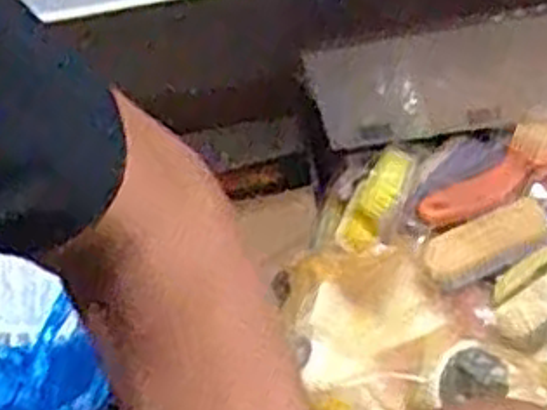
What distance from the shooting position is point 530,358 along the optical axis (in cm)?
71.8

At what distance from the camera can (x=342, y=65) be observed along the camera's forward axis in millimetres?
895

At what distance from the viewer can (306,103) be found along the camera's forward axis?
0.946 meters

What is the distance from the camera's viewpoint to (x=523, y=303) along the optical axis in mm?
722

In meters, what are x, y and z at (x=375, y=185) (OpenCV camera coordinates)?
(0.084, -0.016, 0.811)

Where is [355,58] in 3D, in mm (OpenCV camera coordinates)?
(74, -133, 885)

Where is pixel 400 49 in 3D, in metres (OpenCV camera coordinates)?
(0.110, -0.136, 0.850)

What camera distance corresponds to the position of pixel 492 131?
843 millimetres

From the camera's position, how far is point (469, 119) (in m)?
0.849

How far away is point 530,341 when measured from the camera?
2.376ft

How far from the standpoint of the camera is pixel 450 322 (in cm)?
75.8

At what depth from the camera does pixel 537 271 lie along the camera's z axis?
751 mm

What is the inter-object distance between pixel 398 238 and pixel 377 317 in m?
0.063

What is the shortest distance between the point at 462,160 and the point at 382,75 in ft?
0.357
